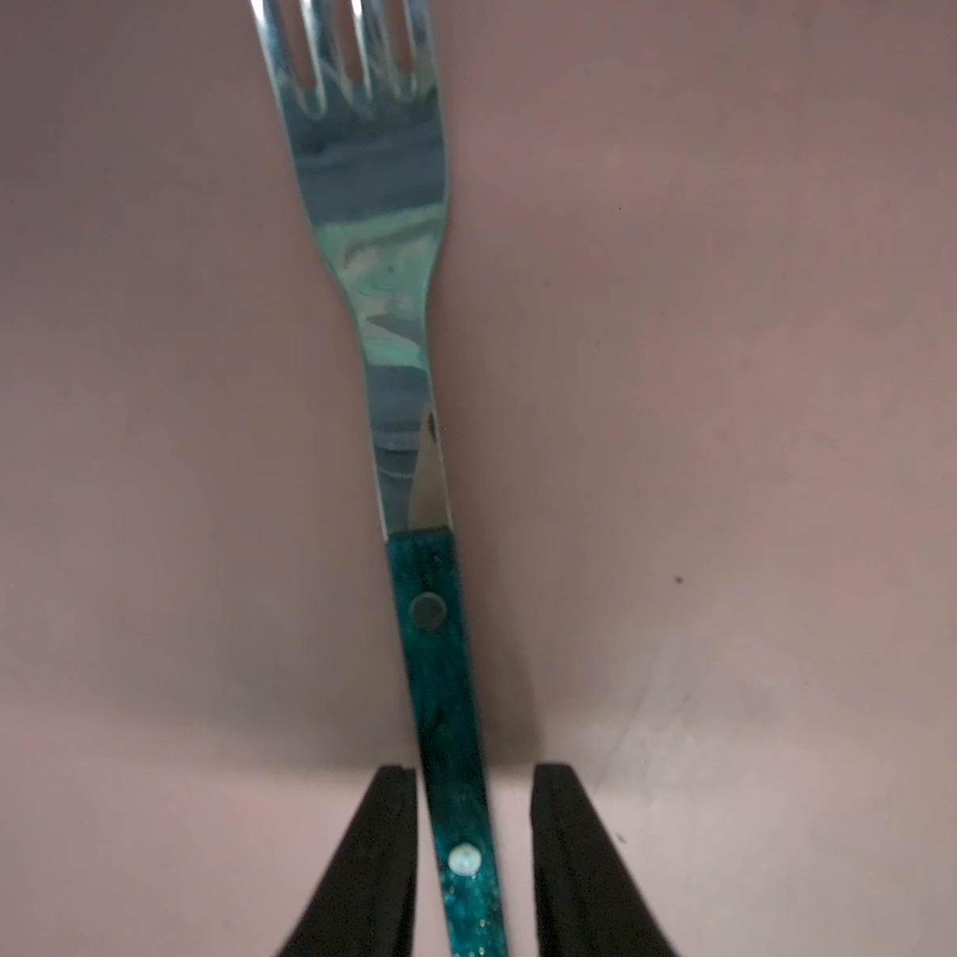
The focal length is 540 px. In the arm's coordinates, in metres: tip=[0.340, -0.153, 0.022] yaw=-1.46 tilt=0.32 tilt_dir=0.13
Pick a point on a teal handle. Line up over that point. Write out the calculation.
Teal handle: pixel (443, 687)
Spot straight below the gripper: (476, 768)
Offset right in the image: about -0.005 m
Offset up in the image: about 0.016 m
Image right, in the arm's axes = (cos(yaw), sin(yaw)) = (cos(-1.46), sin(-1.46)) = (0.111, -0.994)
Image up, in the arm's axes = (-sin(yaw), cos(yaw)) = (0.994, 0.111)
Move = offset right * image right + offset up * image up = -0.005 * (0.111, -0.994) + 0.016 * (0.994, 0.111) = (0.015, 0.007) m
Target = tip + move = (0.340, -0.153) + (0.015, 0.007) = (0.355, -0.146) m
Distance to move = sqrt(0.015^2 + 0.007^2) = 0.017 m
Lined up already (within 0.02 m)? 0.017 < 0.02, so yes
